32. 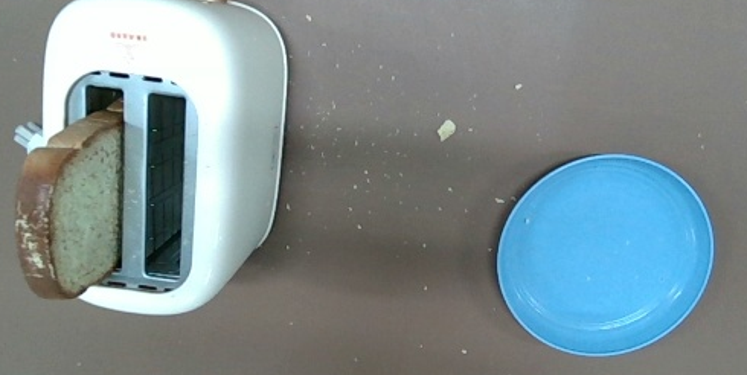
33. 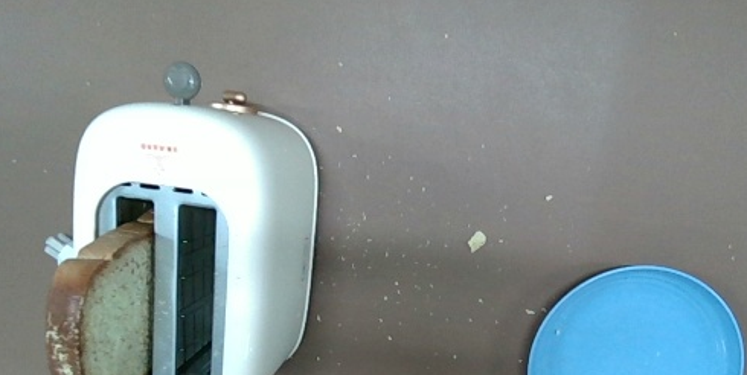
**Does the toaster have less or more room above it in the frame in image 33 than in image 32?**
more

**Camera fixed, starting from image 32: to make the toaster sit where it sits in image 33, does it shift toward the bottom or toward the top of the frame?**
toward the bottom

